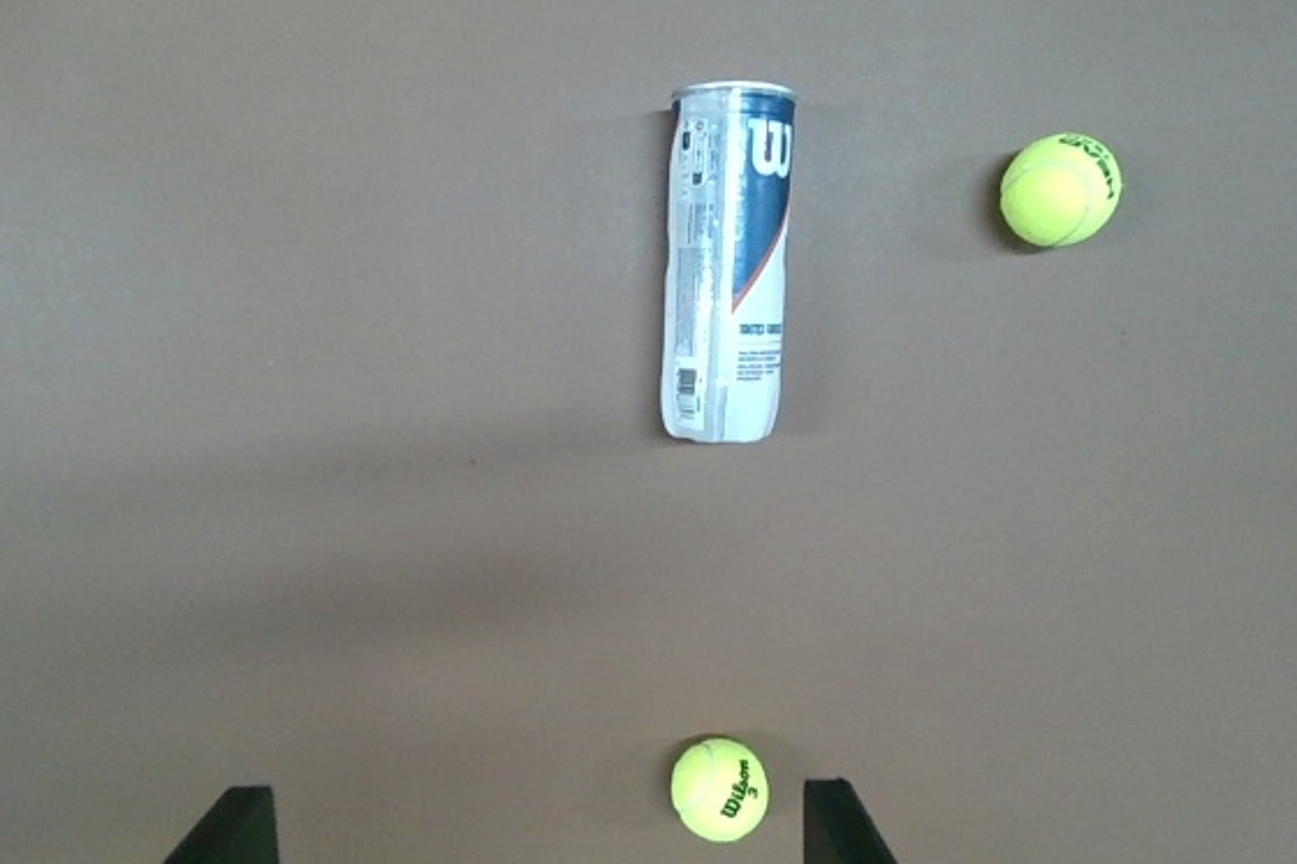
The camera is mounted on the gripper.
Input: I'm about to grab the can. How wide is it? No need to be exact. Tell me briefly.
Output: I'd put it at 7 cm.
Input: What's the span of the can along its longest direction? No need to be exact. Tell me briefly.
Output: Around 21 cm long.
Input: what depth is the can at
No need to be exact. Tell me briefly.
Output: The depth is 52 cm.
